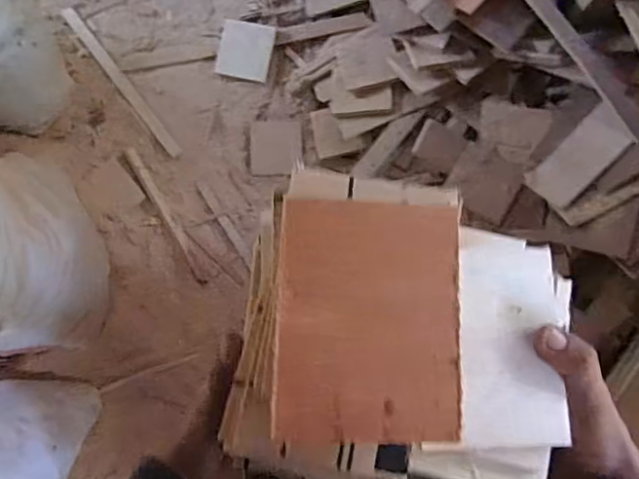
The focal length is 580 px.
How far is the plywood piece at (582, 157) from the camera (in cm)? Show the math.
Opposite edges: (620, 118), (541, 198)
Real size ≈ 21.9 cm
Size in pixels = √((620 − 541)² + (198 − 118)²) = 112 px
Depth = focal length × real size ÷ size in pixels = 580 × 21.9 ÷ 112 = 113.4 cm
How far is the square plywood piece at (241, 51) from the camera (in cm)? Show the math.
Opposite edges: (251, 21), (238, 81)
Real size ≈ 15.0 cm
Size in pixels = √((251 − 238)² + (81 − 21)²) = 61 px
Depth = focal length × real size ÷ size in pixels = 580 × 15.0 ÷ 61 = 142.6 cm
